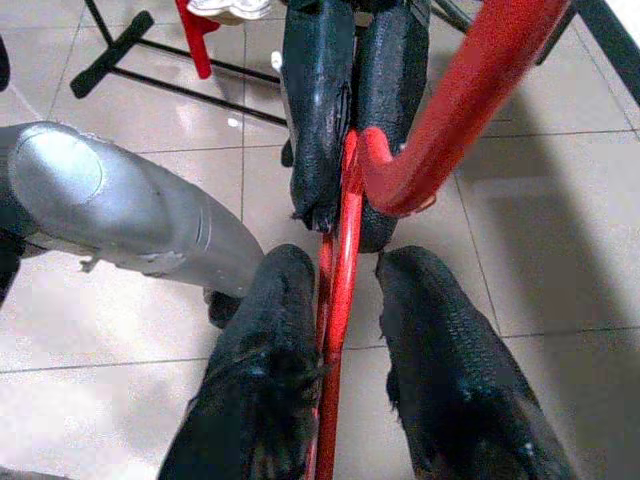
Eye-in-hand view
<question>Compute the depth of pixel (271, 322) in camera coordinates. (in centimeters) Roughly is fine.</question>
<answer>Estimated at 7 cm.</answer>
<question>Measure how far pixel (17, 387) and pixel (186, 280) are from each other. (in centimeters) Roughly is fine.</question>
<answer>That's roughly 60 cm.</answer>
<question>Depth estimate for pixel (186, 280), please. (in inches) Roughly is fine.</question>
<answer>Depth: 16 in.</answer>
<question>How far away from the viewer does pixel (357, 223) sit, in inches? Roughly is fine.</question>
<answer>Maybe 3 in.</answer>
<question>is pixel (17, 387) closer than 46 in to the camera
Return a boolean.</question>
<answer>true</answer>
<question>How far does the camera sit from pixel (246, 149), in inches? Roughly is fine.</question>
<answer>Roughly 41 in from the viewpoint.</answer>
